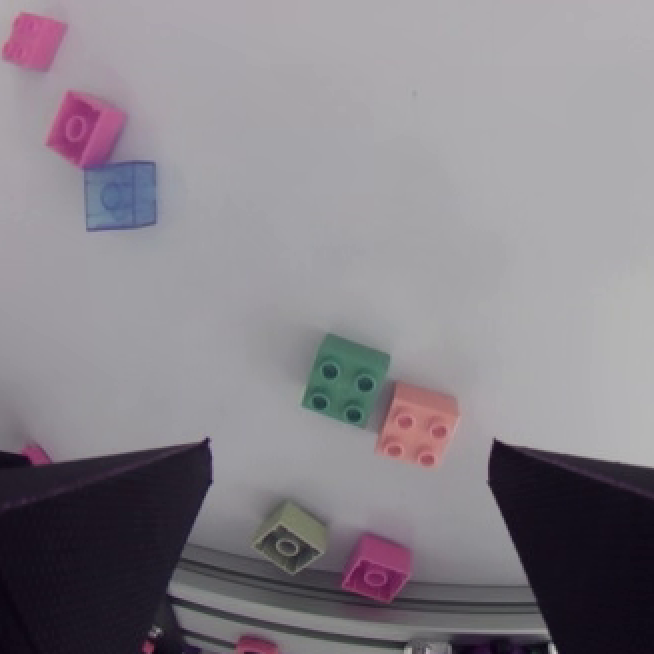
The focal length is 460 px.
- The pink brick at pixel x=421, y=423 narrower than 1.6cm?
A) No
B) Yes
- A)
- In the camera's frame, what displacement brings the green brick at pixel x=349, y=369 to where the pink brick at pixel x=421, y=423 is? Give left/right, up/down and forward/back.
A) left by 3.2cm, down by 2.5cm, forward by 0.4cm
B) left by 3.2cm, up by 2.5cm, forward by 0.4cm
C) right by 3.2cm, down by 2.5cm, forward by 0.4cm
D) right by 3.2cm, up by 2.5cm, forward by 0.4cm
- C)
